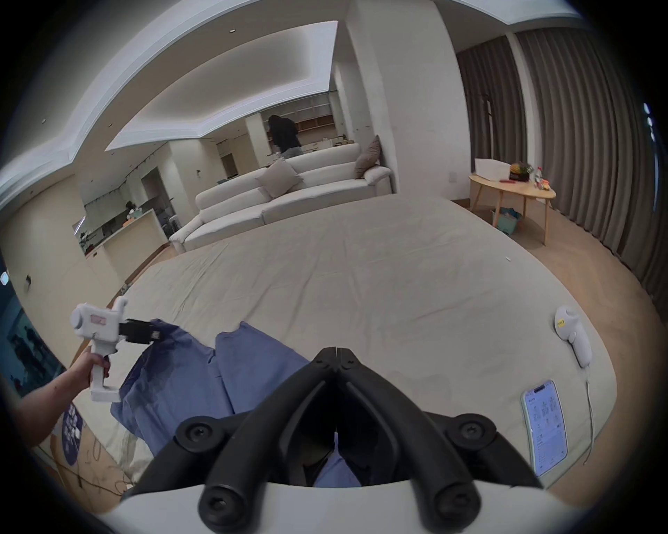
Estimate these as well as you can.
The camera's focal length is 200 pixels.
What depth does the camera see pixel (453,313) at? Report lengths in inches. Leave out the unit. 12.5
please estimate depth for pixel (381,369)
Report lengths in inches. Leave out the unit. 10.8
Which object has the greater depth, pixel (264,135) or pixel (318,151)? pixel (264,135)
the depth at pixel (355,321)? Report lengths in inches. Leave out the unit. 14.3
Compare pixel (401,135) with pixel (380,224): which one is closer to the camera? pixel (380,224)
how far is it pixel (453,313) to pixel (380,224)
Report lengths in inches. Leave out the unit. 17.0
